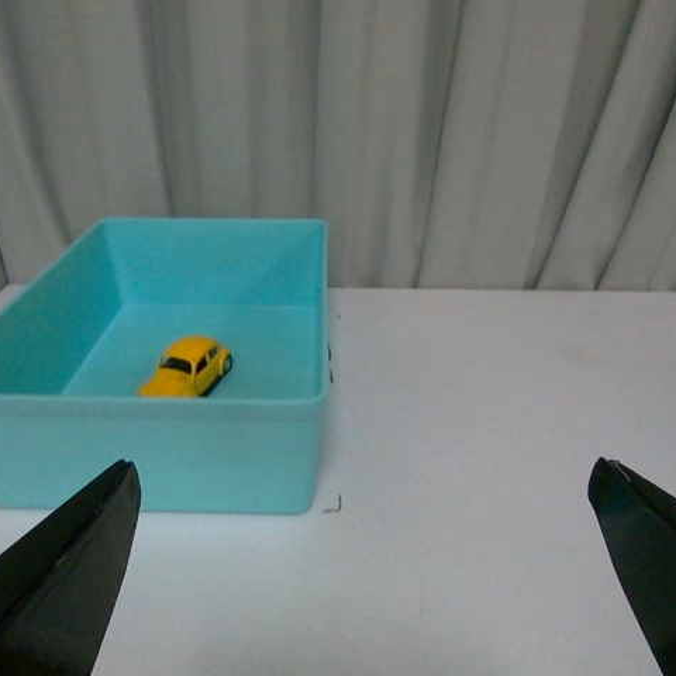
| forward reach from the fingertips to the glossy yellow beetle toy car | 12.5 inches |
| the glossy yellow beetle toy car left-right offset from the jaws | 3.9 inches to the left |
